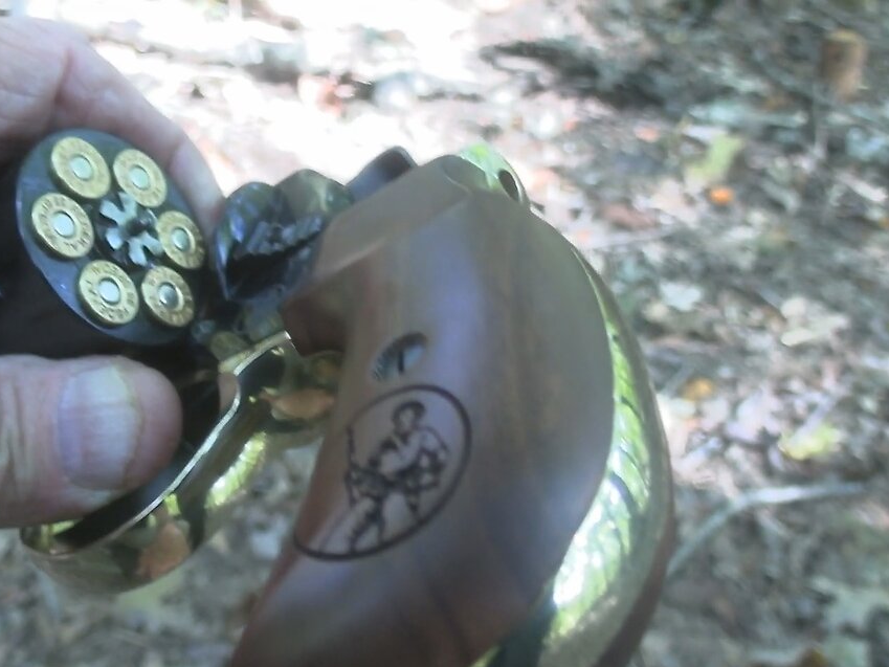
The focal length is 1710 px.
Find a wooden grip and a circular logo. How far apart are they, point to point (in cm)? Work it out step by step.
Wooden grip: pixel (427, 459), depth ≈ 23.9 cm
Circular logo: pixel (390, 473), depth ≈ 24.1 cm
Difference in the image plane ≈ 0.6 cm
Depth difference = 24.1 - 23.9 = 0.2 cm
Total distance = √(difference in the image plane² + depth difference²) = √(0.6² + 0.2²) = 0.6 cm
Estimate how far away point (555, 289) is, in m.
0.259
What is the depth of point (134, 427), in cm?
29.4
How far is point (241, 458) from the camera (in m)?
0.319
